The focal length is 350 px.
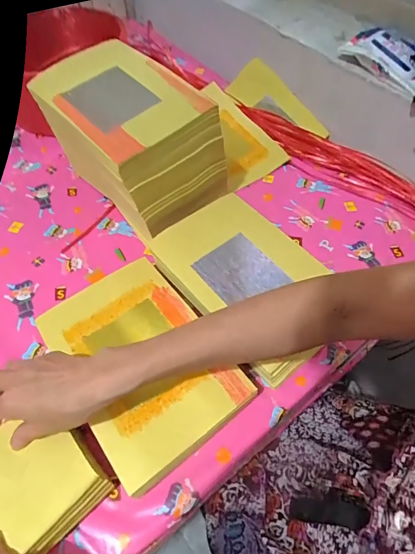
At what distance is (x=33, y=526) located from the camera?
307 mm

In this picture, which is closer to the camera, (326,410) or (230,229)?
(230,229)

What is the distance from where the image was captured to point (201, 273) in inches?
17.89

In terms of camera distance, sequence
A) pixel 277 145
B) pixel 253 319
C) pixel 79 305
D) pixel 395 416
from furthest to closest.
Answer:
1. pixel 277 145
2. pixel 395 416
3. pixel 79 305
4. pixel 253 319

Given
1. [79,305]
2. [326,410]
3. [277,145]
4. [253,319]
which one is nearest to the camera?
[253,319]

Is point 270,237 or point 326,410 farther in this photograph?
point 326,410

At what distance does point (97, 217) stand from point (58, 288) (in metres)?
0.139

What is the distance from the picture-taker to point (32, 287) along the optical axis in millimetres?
498

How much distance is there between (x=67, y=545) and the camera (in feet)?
1.116

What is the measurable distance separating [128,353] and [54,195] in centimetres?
40.3

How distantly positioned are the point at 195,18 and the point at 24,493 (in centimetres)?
101.5

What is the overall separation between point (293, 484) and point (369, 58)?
67.4 cm

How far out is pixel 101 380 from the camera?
0.303 meters

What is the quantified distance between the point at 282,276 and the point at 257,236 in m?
0.072

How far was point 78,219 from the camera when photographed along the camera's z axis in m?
0.568

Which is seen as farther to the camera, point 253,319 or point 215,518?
point 215,518

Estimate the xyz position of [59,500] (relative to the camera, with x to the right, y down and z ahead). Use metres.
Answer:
(-0.136, 0.204, 0.317)

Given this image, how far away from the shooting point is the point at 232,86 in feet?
2.759

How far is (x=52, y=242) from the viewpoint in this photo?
54.4 cm

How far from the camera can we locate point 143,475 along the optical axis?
0.334 m

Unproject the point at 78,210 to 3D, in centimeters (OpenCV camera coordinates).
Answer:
(-21.4, -11.0, 57.6)

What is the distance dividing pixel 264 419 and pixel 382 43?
60.7 cm

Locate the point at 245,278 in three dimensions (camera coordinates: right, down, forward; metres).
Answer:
(0.050, 0.002, 0.458)
